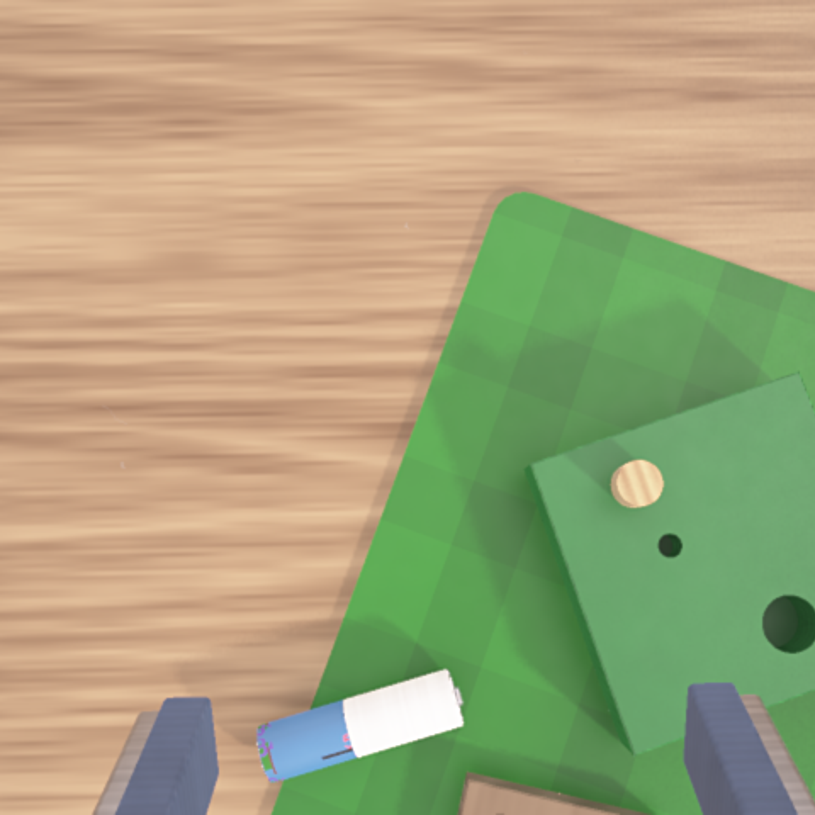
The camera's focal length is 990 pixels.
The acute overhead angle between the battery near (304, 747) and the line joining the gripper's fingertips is 15 deg.
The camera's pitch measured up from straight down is 8 deg.
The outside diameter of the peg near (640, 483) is 11 mm.
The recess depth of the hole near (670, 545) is 10 mm.
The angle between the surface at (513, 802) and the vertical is 89 deg.
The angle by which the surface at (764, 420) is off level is 0 deg.
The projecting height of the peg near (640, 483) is 9 mm.
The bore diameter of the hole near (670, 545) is 6 mm.
